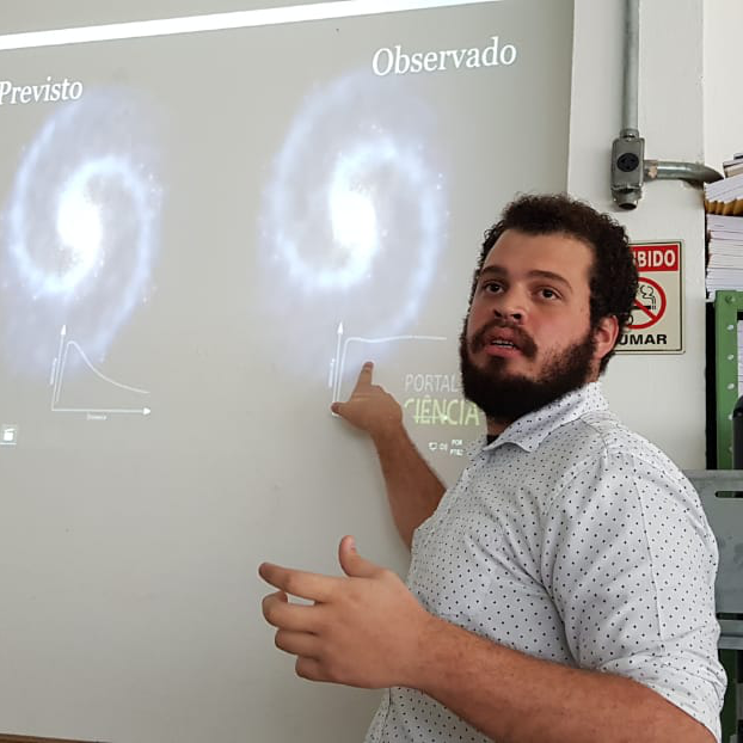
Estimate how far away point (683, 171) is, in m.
1.54
